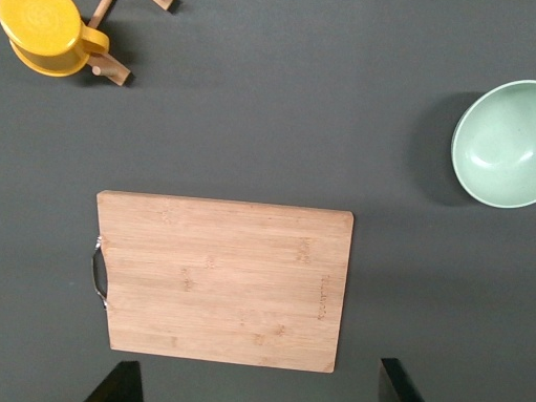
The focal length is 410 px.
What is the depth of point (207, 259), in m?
0.539
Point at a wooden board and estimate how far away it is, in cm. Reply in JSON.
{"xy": [215, 279], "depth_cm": 54.7}
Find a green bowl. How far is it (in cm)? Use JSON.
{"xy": [518, 139], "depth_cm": 46.4}
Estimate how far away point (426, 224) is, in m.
0.516
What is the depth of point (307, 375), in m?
0.600
